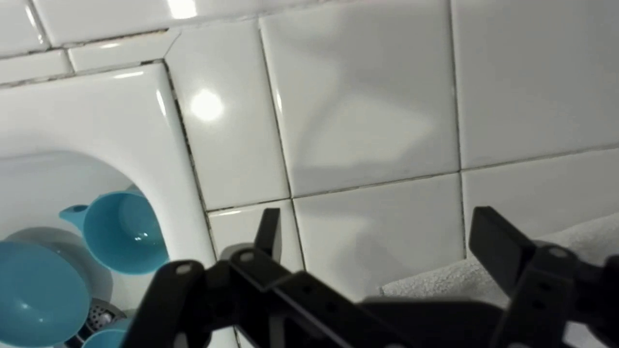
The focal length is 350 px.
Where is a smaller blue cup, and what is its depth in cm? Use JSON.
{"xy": [117, 224], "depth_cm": 40.1}
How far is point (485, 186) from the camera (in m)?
0.23
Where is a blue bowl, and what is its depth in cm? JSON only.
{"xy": [44, 289], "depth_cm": 42.7}
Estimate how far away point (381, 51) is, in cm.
21.0
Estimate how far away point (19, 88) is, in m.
0.21
